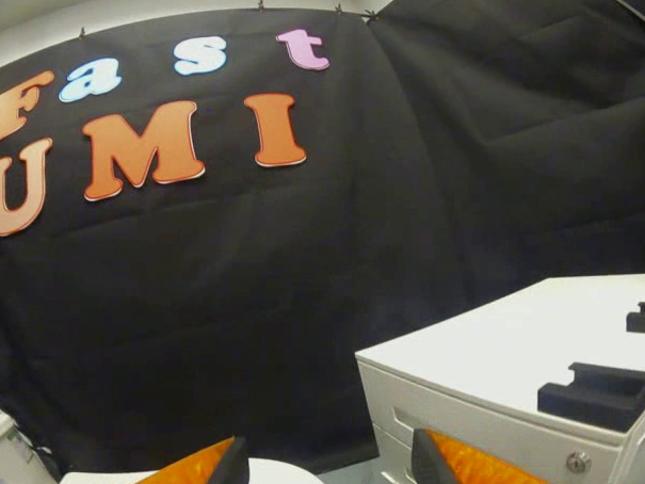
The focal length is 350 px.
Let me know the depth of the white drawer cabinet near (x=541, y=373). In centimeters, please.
About 27.5 centimeters from the camera.
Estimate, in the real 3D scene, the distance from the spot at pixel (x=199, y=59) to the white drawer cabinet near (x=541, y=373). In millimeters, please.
That's roughly 1449 millimeters.
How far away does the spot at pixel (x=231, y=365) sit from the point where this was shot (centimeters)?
The spot at pixel (x=231, y=365) sits about 99.8 centimeters away.
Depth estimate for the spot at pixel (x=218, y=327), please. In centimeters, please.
It's about 99.7 centimeters away.
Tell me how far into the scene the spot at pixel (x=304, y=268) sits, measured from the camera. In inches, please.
Looks like 43.0 inches.
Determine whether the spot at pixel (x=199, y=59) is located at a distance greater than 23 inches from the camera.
yes
